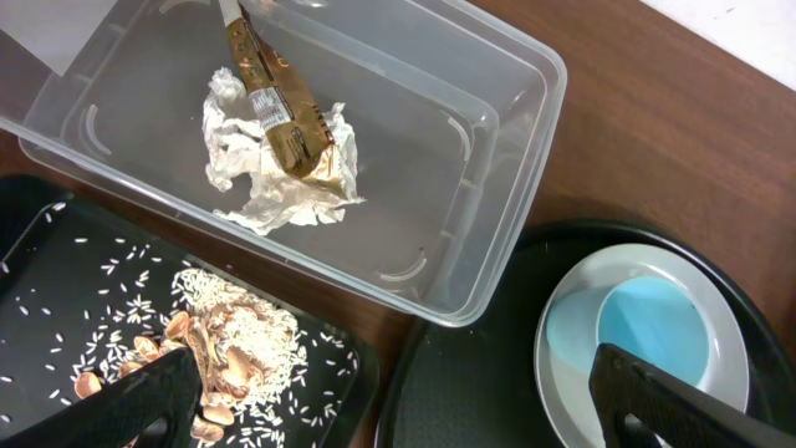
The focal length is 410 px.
**What distance along the pointing axis separates the jaws from the blue cup @ (639, 315)?
1: 15.9 centimeters
2: 32.8 centimeters
3: 22.8 centimeters**
1

**Which way and how far, horizontally and vertically, to line the fingers up with the shallow black tray @ (463, 402)?
1: 4.9 centimeters to the left / 18.5 centimeters down
2: 4.9 centimeters to the right / 18.5 centimeters down
3: 4.9 centimeters to the right / 18.5 centimeters up
4: 4.9 centimeters to the left / 18.5 centimeters up**
2

**What is the distance between the camera and the shallow black tray @ (463, 402)?
1: 73.3 centimeters
2: 30.7 centimeters
3: 19.9 centimeters
4: 47.4 centimeters**
2

